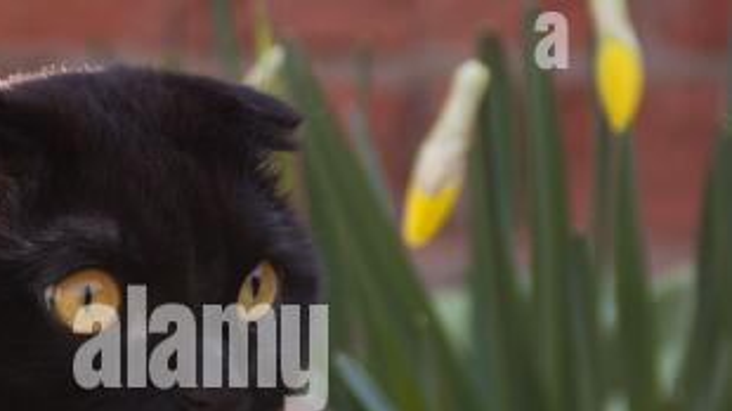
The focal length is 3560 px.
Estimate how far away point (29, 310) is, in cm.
77.2
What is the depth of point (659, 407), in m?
1.010
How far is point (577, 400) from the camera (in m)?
0.995
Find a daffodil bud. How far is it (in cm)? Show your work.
Position in the image: (445, 157)
Edge pixels: (412, 246), (478, 62)
Apparent span = √((478 - 412)² + (246 - 62)²) = 195 px
Physical span ≈ 5.0 cm
Distance from the camera = focal length × physical span / apparent span = 3560 × 5.0 / 195 = 91.3 cm
